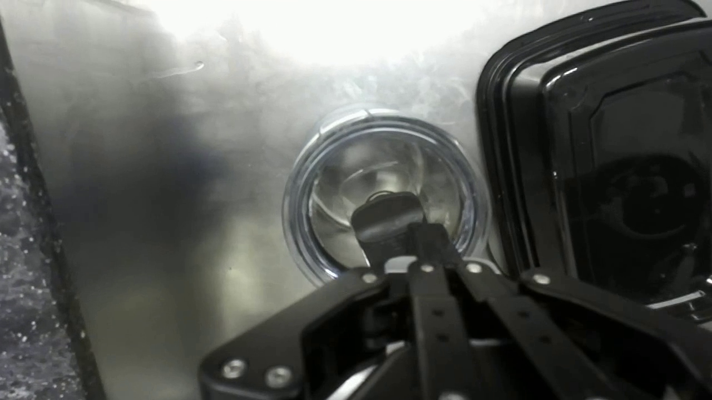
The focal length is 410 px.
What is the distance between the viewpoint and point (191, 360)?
27.0 cm

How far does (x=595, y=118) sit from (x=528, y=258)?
0.339ft

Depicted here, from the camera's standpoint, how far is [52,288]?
0.504 feet

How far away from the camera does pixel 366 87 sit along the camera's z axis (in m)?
0.268

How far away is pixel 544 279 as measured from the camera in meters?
0.118

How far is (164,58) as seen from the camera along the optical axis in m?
0.248

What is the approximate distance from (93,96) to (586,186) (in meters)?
0.263

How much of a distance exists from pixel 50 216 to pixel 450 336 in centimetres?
14.7

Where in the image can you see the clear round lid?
(370, 164)

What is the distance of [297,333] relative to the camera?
0.313ft

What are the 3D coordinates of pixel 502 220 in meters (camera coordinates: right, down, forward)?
(0.105, 0.014, 0.292)

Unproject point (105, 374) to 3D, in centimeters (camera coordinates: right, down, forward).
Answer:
(-10.8, 7.5, 17.6)

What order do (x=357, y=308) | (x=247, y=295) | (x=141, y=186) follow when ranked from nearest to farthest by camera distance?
(x=357, y=308), (x=141, y=186), (x=247, y=295)

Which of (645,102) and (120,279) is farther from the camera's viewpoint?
(645,102)

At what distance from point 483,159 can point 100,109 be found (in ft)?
0.744

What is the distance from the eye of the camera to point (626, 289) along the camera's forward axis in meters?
0.264

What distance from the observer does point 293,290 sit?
0.308 meters

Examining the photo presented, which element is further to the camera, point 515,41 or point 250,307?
point 250,307
